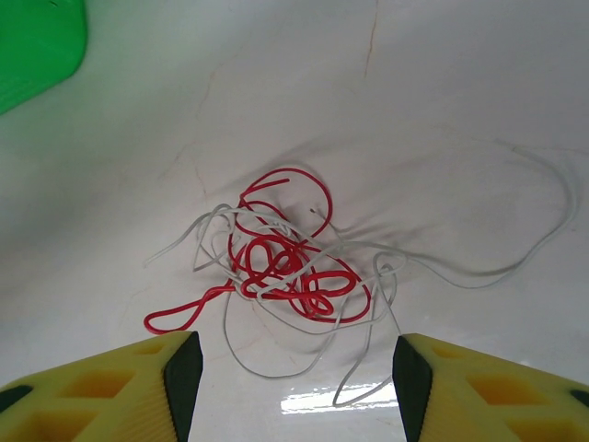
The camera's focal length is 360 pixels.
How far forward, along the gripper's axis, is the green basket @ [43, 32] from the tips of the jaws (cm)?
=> ~21.5 centimetres
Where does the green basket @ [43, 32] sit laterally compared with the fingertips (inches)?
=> Left by 7.1 inches
